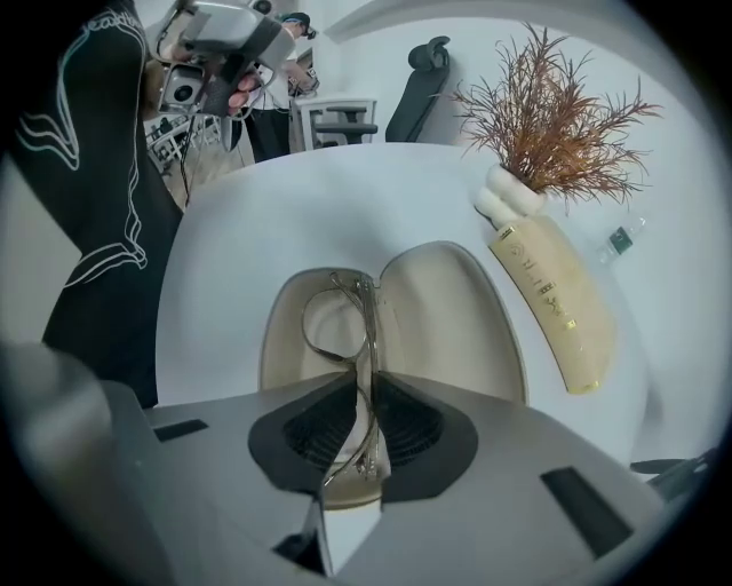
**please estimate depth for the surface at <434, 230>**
8.4 in

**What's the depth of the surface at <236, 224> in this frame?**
7.9 in

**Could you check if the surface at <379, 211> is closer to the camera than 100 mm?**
nope

